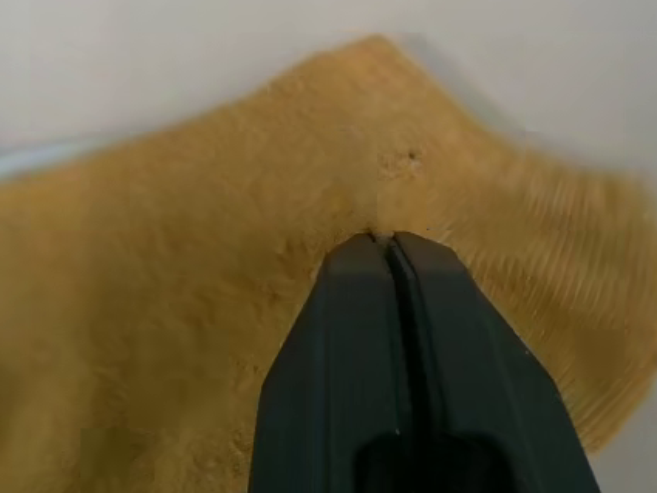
1. How do the surface at (370, 393) and the surface at (419, 139) compare, which is closer to the camera?
It looks like the surface at (370, 393) is nearer.
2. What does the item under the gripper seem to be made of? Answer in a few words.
Soft knitted fabric
3. Tell me which of the surface at (90, 269) and the surface at (404, 416) is more distant from the lens.
the surface at (90, 269)
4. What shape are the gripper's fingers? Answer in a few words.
Tapered, narrowing toward the tips
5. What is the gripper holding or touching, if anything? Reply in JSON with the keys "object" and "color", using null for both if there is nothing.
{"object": "fabric item, likely a sock", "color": "mustard yellow"}
